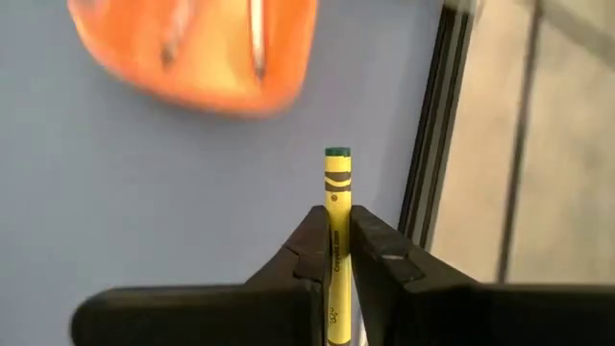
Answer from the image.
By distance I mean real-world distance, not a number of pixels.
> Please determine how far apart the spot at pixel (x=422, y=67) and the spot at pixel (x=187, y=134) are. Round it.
~8 inches
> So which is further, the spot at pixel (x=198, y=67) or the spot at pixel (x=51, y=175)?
the spot at pixel (x=198, y=67)
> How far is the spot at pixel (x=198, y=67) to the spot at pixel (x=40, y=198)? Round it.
~5 inches
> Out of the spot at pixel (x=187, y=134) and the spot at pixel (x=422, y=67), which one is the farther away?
the spot at pixel (x=422, y=67)
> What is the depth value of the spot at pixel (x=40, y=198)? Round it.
~7 inches
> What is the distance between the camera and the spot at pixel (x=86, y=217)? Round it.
~7 inches
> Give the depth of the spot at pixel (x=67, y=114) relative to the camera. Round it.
~7 inches
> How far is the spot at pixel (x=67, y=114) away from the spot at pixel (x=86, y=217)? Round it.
~2 inches
